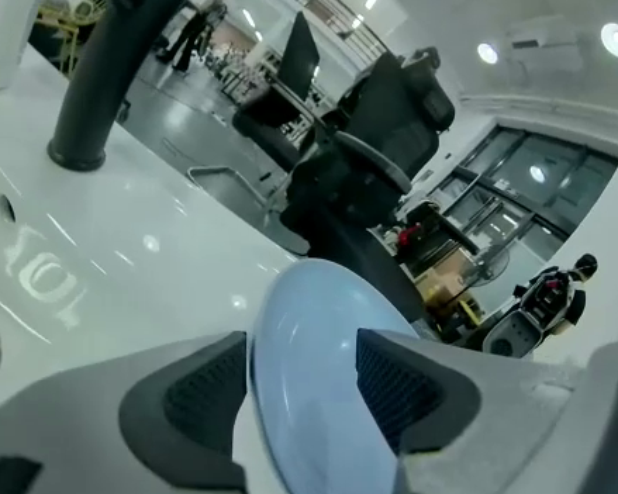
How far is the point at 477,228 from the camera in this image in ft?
11.52

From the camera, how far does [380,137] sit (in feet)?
2.14

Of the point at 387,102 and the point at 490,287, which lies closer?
the point at 387,102

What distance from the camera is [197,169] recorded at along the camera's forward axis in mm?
1073

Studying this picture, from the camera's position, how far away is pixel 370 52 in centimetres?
413.1

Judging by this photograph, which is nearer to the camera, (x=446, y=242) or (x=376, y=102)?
(x=376, y=102)

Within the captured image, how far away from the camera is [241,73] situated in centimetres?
340.6

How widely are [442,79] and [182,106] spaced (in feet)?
21.50

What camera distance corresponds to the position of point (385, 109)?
0.61 meters

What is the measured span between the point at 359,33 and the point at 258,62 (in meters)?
2.78

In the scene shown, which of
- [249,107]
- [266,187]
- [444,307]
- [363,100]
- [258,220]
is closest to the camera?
[363,100]

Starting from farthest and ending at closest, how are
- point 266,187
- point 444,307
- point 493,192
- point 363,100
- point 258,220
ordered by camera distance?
1. point 493,192
2. point 444,307
3. point 266,187
4. point 258,220
5. point 363,100

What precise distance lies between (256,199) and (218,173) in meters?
0.31

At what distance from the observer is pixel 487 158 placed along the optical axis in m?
3.95

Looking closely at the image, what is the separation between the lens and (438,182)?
4766 millimetres

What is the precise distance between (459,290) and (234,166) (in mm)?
3148

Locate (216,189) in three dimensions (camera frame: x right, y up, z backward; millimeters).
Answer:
(-533, 324, -1129)

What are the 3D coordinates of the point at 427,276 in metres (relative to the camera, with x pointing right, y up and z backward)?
(1.825, -0.485, -3.070)

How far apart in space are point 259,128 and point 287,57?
0.34 metres

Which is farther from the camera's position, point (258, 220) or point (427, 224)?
point (427, 224)

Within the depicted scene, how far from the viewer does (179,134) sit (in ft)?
3.97

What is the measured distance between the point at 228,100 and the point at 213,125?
6.665ft

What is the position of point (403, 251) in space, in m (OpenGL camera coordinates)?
(2.143, -0.122, -4.633)
